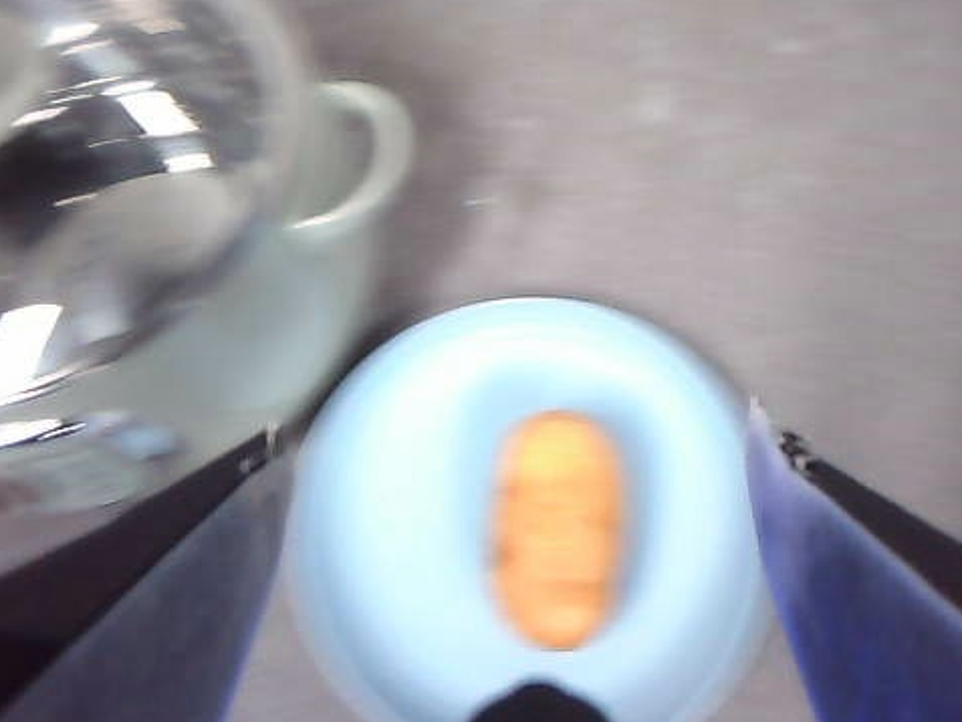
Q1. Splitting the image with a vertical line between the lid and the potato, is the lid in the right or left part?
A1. left

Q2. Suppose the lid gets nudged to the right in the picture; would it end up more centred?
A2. yes

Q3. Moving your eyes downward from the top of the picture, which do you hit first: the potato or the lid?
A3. the lid

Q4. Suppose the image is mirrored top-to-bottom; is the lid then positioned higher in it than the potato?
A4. no

